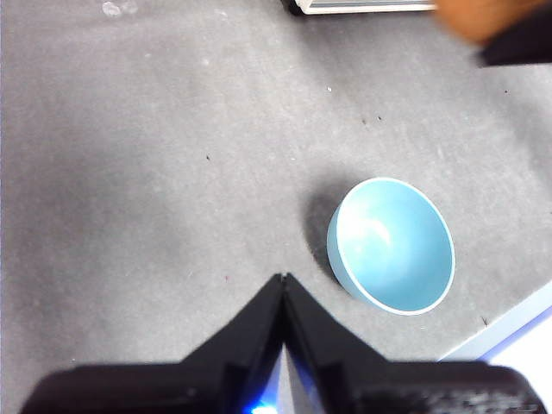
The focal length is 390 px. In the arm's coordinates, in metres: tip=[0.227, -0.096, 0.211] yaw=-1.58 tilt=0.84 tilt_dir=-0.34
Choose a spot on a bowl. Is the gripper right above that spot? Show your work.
Bowl: pixel (390, 241)
Going straight down, the gripper lands at: (192, 350)
Gap right in the picture ≈ 0.183 m
Gap up in the picture ≈ 0.107 m
Picture right, in the arm's axes = (cos(yaw), sin(yaw)) = (cos(-1.58), sin(-1.58)) = (-0.009, -1.000)
Picture up, in the arm's axes = (-sin(yaw), cos(yaw)) = (1.000, -0.009)
Move = gap right × picture right + gap up × picture up = 0.183 × (-0.009, -1.000) + 0.107 × (1.000, -0.009) = (0.105, -0.184) m
Goal = tip + move = (0.227, -0.096) + (0.105, -0.184) = (0.332, -0.280) m
Distance to move = √(0.105² + (-0.184)²) = 0.212 m
Lined up (within 0.02 m)? 0.212 ≥ 0.02, so no
